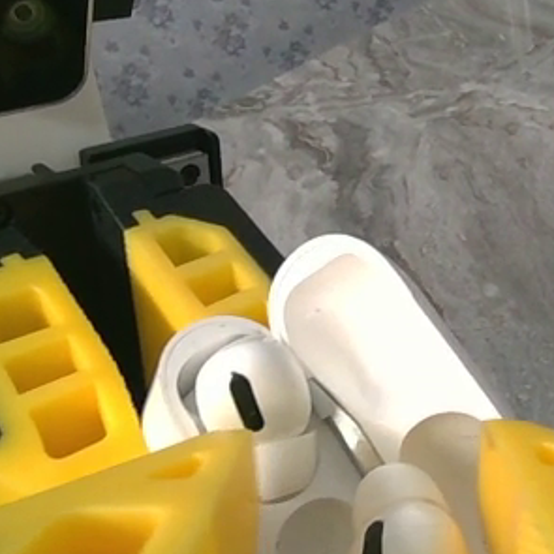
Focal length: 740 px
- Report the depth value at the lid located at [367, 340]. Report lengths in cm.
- About 10.6 cm.
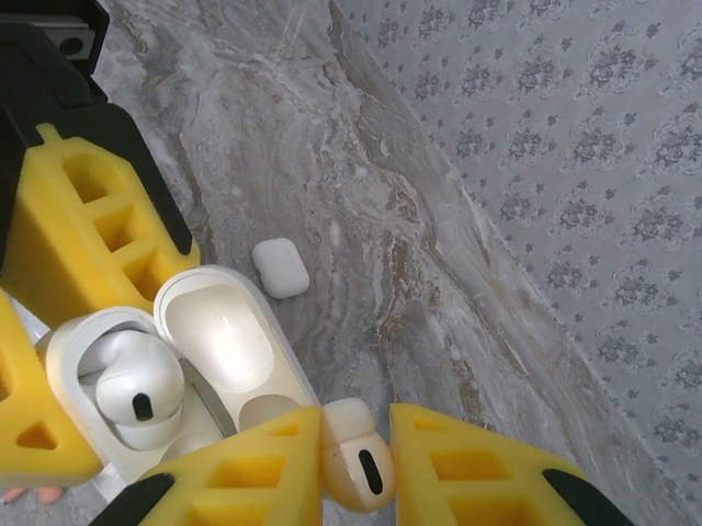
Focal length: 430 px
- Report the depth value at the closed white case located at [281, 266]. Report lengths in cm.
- About 40.2 cm.
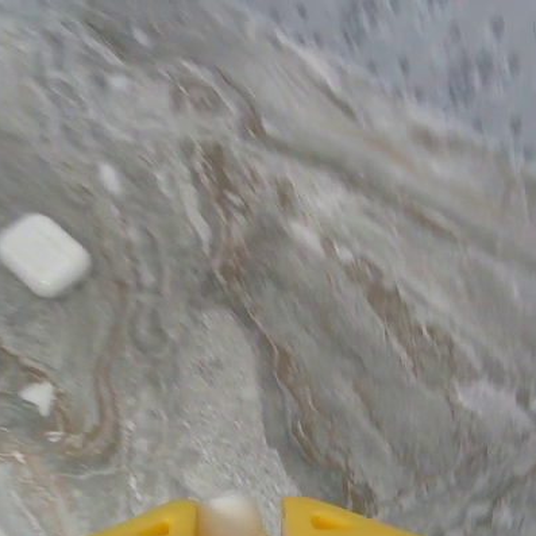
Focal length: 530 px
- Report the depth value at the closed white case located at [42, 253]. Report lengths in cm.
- About 34.1 cm.
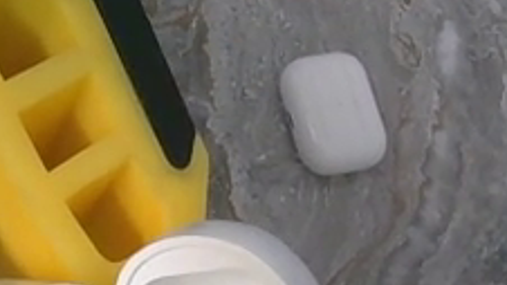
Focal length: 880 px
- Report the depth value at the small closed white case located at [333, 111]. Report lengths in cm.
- About 41.4 cm.
